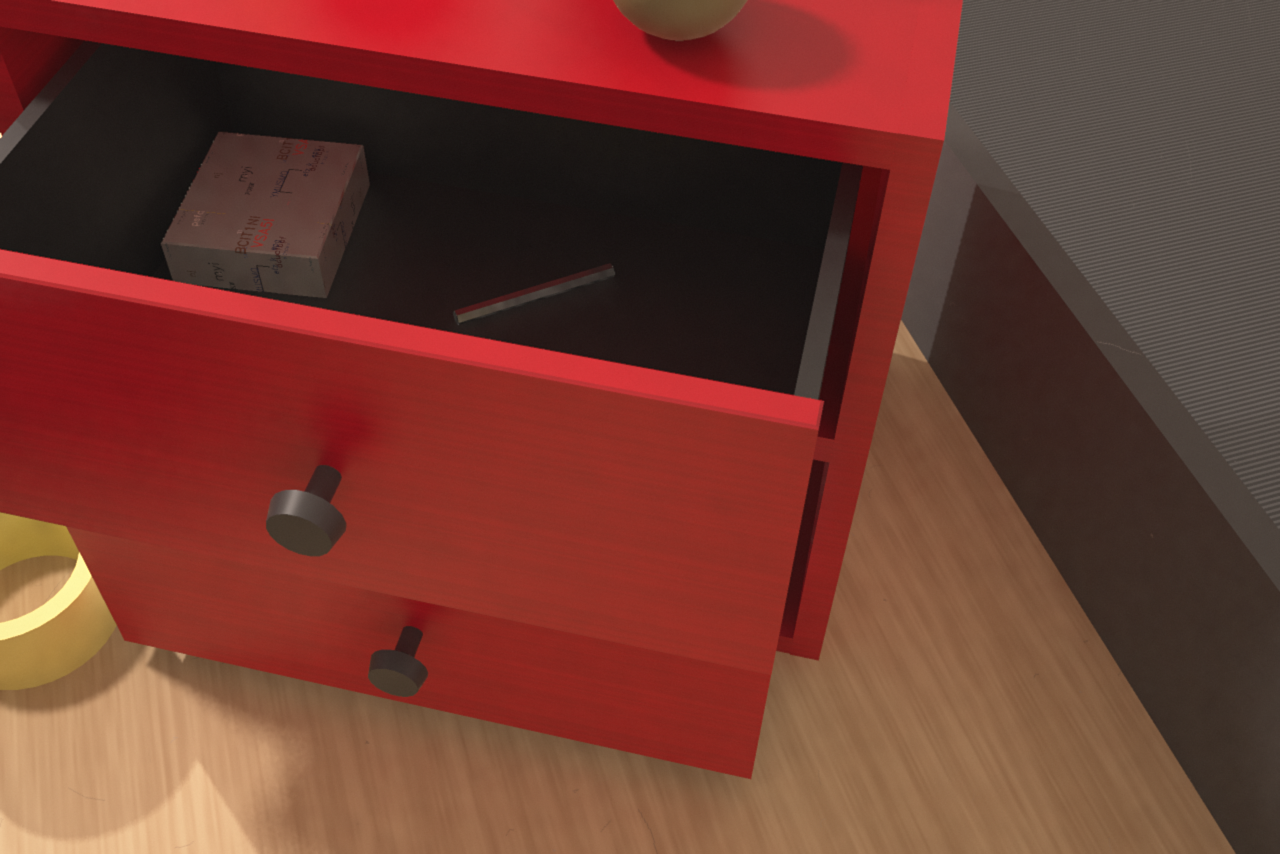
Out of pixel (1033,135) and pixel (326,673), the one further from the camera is pixel (1033,135).
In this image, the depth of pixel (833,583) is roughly 0.680 metres.
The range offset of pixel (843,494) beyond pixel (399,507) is 0.135 metres.
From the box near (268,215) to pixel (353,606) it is 0.189 metres.
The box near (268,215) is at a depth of 0.642 metres.
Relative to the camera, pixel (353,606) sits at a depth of 0.632 metres.
